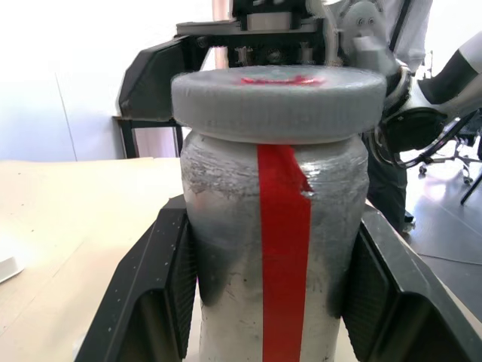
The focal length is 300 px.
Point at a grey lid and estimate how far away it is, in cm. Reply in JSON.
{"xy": [310, 105], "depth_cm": 5.5}
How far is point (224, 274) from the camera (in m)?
0.07
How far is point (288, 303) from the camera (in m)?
0.07
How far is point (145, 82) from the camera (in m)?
0.10
